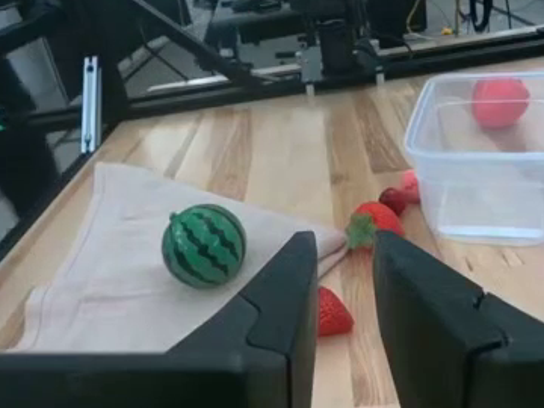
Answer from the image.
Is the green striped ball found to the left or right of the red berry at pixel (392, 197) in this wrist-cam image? left
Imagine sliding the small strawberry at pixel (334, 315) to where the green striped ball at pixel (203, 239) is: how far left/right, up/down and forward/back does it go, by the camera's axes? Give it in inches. left by 3.6 inches, then up by 1.7 inches, then forward by 1.5 inches
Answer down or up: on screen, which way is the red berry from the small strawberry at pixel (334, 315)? up
